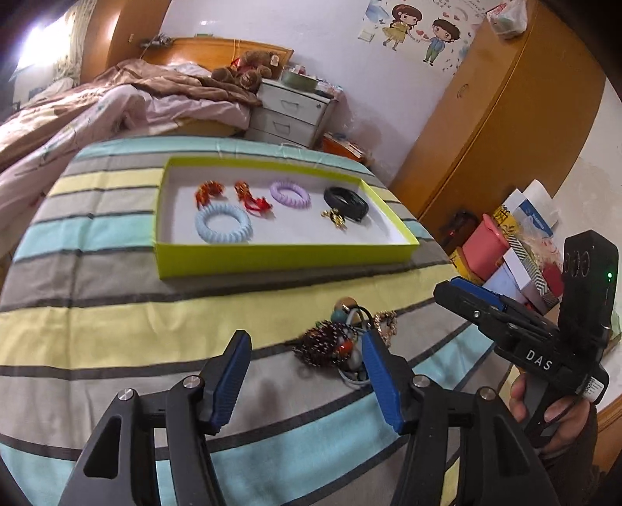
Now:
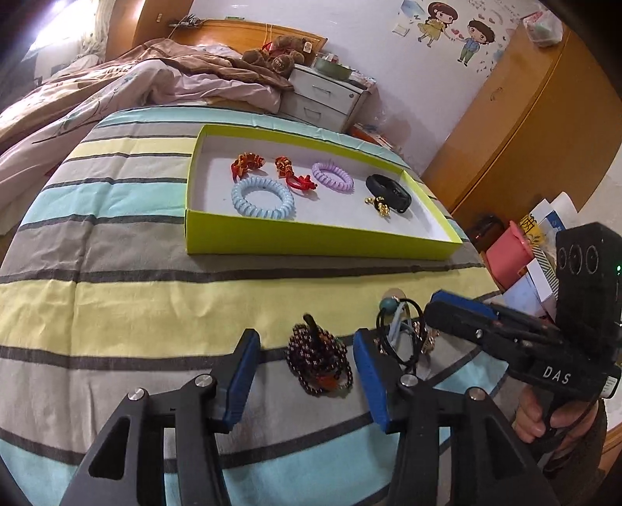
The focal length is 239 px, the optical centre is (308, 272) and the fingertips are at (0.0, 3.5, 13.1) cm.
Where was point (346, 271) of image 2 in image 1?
[303, 282]
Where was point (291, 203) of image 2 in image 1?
[248, 225]
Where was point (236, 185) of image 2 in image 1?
[199, 213]
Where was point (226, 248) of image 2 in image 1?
[192, 272]
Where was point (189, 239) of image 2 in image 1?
[159, 266]
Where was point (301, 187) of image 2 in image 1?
[258, 208]
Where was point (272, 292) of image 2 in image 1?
[234, 306]
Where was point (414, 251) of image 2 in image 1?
[371, 257]
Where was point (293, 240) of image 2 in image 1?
[251, 259]
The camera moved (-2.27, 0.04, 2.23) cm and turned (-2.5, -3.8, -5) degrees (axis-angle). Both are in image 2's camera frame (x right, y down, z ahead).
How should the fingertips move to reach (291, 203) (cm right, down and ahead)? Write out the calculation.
Match in image 1: (248, 225)
Lens distortion: too large to triangulate
Estimated depth ≈ 19.2 cm
Right of the camera ≈ -1.4 cm
Down from the camera ≈ -5.7 cm
From the fingertips = (right, down, depth) - fingertips = (-1.4, -5.7, 19.2) - (0.0, 3.5, 13.1) = (-1.4, -9.2, 6.1) cm
Is that point where the fingertips would close? no
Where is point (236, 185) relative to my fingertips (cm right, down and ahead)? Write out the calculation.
Match in image 1: (199, 213)
Lens distortion: too large to triangulate
Estimated depth ≈ 18.4 cm
Right of the camera ≈ -6.0 cm
Down from the camera ≈ -7.3 cm
From the fingertips = (right, down, depth) - fingertips = (-6.0, -7.3, 18.4) - (0.0, 3.5, 13.1) = (-6.0, -10.8, 5.3) cm
Is that point where the fingertips would close? no
